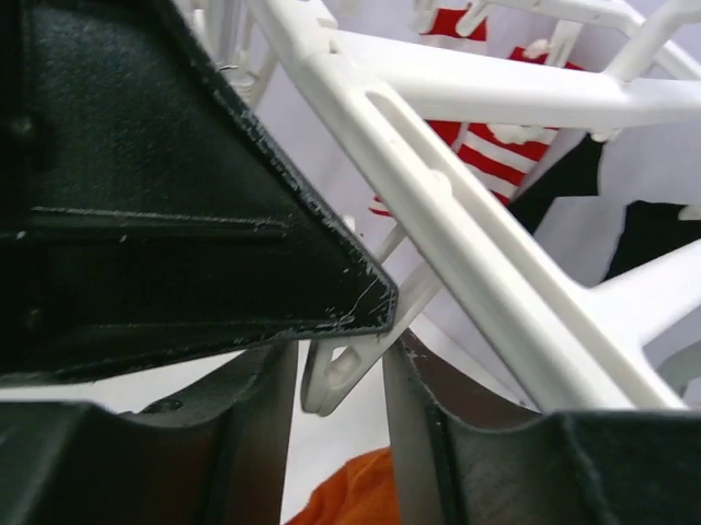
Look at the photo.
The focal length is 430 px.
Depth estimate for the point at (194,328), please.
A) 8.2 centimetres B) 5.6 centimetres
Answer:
A
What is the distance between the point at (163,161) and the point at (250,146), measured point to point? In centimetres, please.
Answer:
1.5 centimetres.
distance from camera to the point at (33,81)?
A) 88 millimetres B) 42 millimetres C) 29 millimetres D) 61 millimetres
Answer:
D
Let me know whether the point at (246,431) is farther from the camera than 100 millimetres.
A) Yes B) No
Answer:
B
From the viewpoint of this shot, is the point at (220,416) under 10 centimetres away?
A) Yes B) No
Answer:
A
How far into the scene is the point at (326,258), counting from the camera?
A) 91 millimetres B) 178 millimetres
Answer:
A
